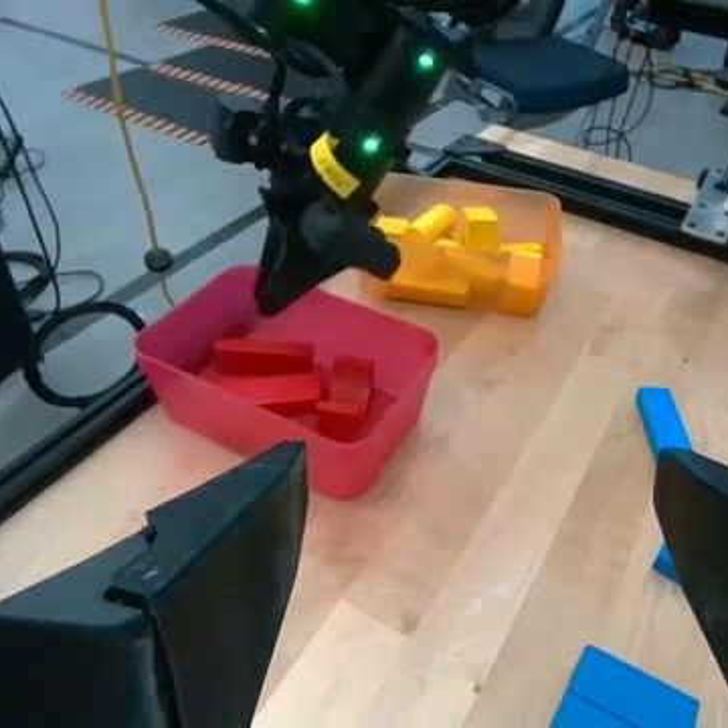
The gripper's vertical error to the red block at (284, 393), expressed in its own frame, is 12.6cm down.
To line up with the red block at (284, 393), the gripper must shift left.
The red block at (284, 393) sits 48.4cm from the camera.
